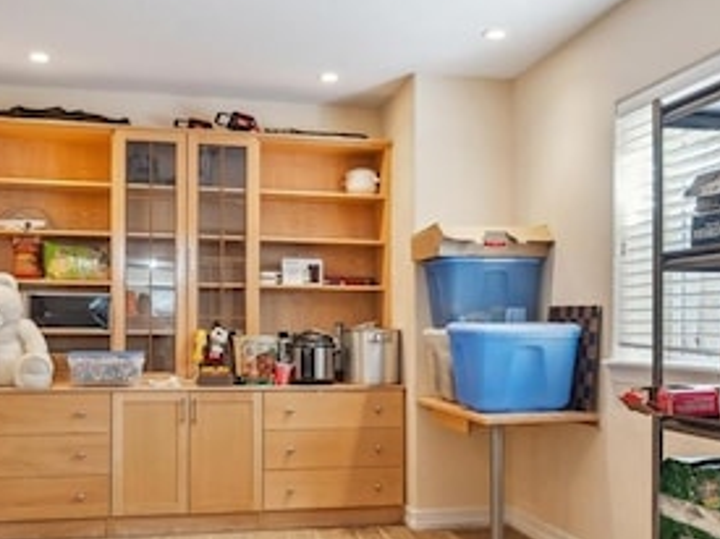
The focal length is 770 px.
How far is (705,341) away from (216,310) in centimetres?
264

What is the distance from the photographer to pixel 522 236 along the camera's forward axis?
12.5ft

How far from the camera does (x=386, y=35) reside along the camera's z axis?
3.64 metres

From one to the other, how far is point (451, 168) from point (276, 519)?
6.80 ft

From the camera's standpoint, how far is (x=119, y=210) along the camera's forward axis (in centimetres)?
423

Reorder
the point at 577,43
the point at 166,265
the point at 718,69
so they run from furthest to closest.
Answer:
the point at 166,265
the point at 577,43
the point at 718,69

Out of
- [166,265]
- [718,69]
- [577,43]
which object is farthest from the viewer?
[166,265]

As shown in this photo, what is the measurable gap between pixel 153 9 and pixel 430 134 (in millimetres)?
1587

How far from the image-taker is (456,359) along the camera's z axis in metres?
3.55

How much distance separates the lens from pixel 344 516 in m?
4.06

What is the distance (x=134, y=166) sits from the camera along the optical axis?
4294 mm

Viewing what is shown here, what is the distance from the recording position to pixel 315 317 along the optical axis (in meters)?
4.74

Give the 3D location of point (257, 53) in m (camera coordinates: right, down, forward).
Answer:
(-0.51, -1.05, 3.84)

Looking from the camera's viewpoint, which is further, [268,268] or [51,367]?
[268,268]

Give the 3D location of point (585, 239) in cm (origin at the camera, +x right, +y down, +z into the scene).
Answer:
(101, -13, 359)

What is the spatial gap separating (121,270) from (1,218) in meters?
0.78

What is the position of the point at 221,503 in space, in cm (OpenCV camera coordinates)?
(-72, 121, 390)

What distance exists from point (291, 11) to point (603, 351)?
1978 millimetres

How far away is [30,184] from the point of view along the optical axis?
13.6 ft

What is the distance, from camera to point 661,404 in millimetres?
2071

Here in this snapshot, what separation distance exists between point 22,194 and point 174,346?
4.07 ft

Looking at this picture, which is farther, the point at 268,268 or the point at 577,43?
the point at 268,268

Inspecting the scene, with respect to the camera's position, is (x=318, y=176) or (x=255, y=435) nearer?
(x=255, y=435)
